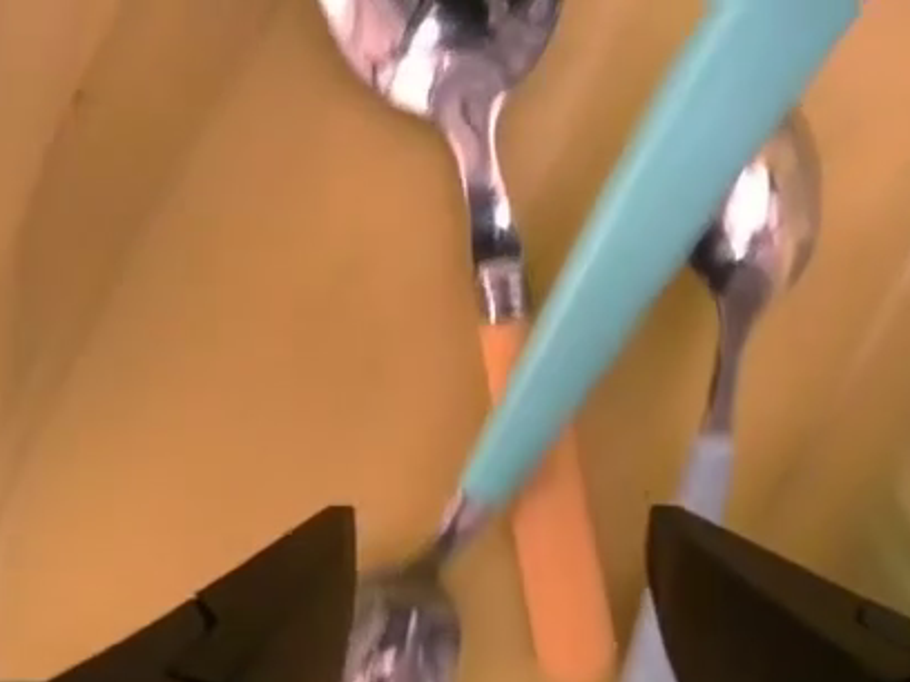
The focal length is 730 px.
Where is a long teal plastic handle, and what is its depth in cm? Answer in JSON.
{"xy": [743, 67], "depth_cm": 10.7}
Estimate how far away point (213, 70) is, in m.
0.125
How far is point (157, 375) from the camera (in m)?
0.144
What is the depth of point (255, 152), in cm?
13.0
